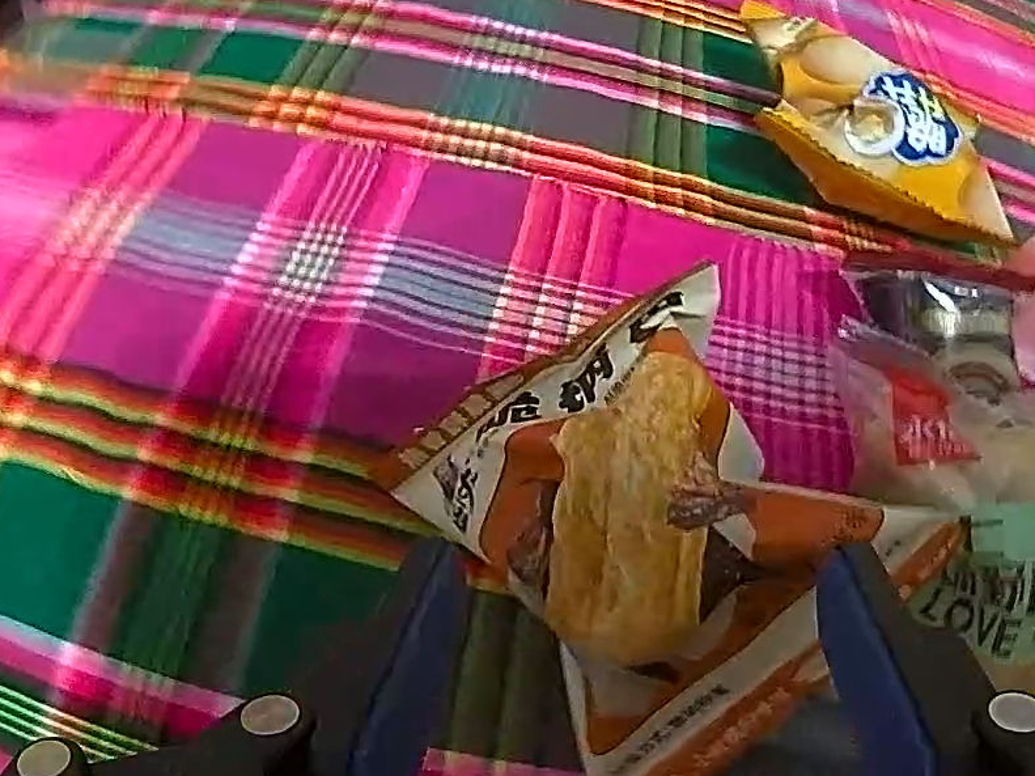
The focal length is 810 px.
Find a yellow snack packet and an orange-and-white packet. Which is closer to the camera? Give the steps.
Yellow snack packet: pixel (883, 144), depth ≈ 25.1 cm
Orange-and-white packet: pixel (607, 475), depth ≈ 13.1 cm
Compare the depths: 13.1 < 25.1
Closer: orange-and-white packet
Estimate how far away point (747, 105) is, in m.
0.316
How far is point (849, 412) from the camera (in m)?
0.168
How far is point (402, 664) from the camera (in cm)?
8.7
